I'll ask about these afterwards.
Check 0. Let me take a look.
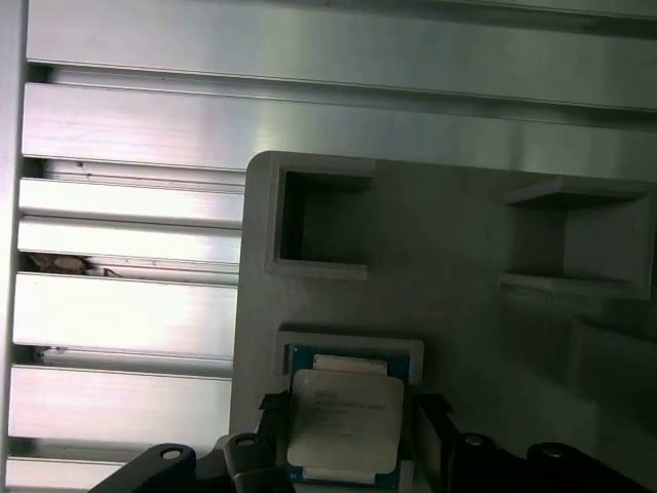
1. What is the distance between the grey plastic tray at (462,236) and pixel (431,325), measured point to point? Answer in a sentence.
Measured in 3D, the distance from the grey plastic tray at (462,236) to pixel (431,325) is 39mm.
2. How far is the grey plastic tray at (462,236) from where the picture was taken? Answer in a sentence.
Relative to the camera, the grey plastic tray at (462,236) sits at a depth of 168mm.
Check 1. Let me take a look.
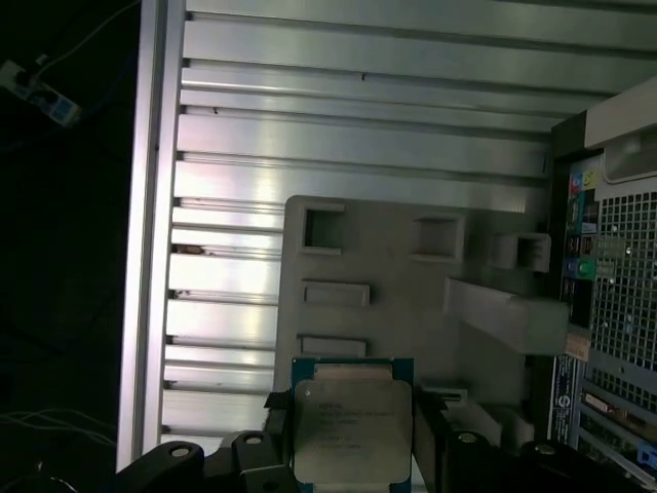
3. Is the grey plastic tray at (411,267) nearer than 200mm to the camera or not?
No.
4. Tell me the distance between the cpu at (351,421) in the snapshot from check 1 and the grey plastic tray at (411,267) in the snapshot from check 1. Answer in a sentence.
The actual distance between the cpu at (351,421) in the snapshot from check 1 and the grey plastic tray at (411,267) in the snapshot from check 1 is close to 221mm.
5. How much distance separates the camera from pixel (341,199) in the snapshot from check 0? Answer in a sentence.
Pixel (341,199) in the snapshot from check 0 is at a depth of 167mm.
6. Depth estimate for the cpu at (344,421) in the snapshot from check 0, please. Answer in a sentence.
From where the picture was taken, the cpu at (344,421) in the snapshot from check 0 is about 153mm away.
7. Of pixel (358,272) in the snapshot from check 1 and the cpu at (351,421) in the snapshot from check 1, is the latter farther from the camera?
No.
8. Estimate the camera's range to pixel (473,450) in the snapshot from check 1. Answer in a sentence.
The range from the camera to pixel (473,450) in the snapshot from check 1 is 105mm.
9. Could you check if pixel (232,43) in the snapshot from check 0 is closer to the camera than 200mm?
Yes.
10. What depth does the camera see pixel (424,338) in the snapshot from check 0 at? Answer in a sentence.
Looking through the camera, pixel (424,338) in the snapshot from check 0 is about 169mm away.
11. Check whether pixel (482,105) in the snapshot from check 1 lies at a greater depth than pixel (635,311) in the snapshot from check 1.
Yes.
